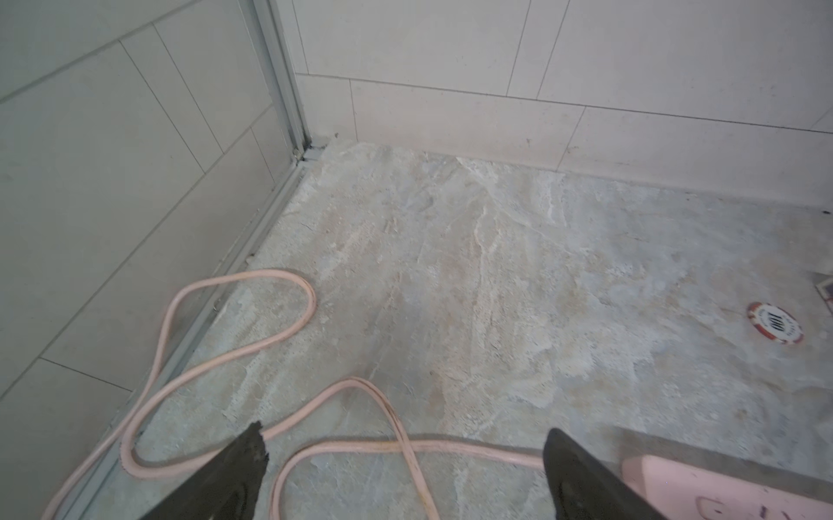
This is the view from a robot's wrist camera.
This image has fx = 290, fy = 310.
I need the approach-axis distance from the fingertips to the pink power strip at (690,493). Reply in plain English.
The axial distance from the jaws to the pink power strip at (690,493) is 3.9 cm.

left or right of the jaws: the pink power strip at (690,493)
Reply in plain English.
Horizontally, the pink power strip at (690,493) is offset from the gripper to the right.

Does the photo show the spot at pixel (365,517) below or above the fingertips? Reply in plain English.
The spot at pixel (365,517) appears below the fingertips in the photo.

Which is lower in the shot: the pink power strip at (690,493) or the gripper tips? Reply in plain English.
In the shot, the pink power strip at (690,493) appears lower than the gripper tips.

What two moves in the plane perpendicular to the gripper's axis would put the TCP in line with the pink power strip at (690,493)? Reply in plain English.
In the gripper frame, pointing the fingers straight at the pink power strip at (690,493) calls for a shift of 17.6 cm right and 10.5 cm down.

